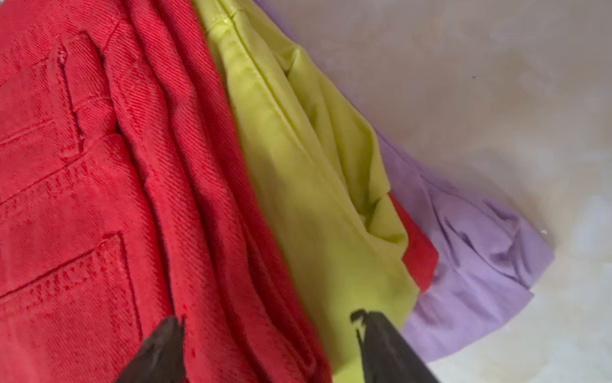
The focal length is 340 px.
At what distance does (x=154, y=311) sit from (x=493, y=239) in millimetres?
137

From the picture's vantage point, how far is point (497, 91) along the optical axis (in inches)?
6.75

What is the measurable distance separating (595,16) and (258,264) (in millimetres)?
175

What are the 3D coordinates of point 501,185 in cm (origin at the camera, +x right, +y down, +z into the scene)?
(9.1, -0.4, 17.2)

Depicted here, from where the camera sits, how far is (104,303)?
0.134 meters

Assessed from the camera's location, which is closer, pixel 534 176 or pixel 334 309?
pixel 334 309

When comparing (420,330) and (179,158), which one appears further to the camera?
(420,330)

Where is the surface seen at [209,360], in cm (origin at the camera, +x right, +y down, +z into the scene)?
(-3.2, 5.0, 11.0)

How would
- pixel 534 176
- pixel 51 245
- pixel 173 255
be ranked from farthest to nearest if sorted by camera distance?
pixel 534 176
pixel 51 245
pixel 173 255

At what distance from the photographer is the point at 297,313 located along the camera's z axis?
0.119 m

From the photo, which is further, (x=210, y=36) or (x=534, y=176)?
(x=534, y=176)

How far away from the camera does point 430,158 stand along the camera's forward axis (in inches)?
7.28

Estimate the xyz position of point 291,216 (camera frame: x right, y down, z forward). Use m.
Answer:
(-0.006, 0.008, 0.123)

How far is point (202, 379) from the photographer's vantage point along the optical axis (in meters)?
0.110

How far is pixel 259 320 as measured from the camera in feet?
0.374

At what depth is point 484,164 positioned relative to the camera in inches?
6.89

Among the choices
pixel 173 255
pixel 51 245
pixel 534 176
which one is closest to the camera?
pixel 173 255

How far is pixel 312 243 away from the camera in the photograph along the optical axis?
122mm

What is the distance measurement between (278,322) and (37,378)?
0.389 feet

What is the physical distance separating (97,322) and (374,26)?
0.198 m

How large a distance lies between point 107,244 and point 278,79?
0.311ft

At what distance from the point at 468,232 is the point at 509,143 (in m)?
0.050

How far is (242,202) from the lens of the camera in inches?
4.86
